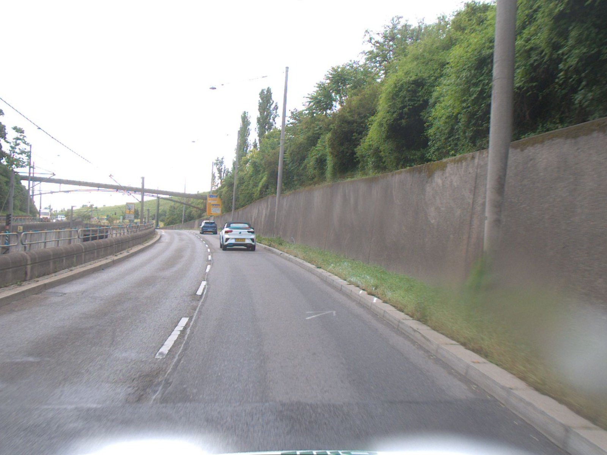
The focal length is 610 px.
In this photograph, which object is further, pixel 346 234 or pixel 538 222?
pixel 346 234

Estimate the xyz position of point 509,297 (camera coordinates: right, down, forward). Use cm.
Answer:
(300, 97, 898)

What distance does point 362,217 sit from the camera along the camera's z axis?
66.1 ft

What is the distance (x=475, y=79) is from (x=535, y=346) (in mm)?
8102

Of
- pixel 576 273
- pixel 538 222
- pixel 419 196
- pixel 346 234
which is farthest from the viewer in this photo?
pixel 346 234

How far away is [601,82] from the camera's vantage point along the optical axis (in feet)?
33.4

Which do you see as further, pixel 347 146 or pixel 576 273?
pixel 347 146

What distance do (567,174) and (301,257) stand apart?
56.4ft

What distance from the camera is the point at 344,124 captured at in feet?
93.7

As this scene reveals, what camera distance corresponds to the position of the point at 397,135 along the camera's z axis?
2142cm

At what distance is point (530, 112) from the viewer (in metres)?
12.6

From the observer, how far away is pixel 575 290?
724 cm

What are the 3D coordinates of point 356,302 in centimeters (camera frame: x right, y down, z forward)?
(103, 139, 1197)

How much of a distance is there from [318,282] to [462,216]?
5.32m

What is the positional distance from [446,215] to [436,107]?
224 inches

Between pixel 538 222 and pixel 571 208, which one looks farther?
pixel 538 222

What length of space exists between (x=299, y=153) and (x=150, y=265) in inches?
862

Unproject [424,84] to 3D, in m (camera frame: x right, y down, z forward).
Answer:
(3.48, -3.92, 17.61)

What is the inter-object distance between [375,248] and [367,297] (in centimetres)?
615

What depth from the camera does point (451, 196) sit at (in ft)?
39.6

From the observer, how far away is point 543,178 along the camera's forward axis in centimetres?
846

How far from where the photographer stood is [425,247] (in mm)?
13287

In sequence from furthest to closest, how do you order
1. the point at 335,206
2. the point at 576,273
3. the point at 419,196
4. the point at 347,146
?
the point at 347,146 > the point at 335,206 > the point at 419,196 > the point at 576,273
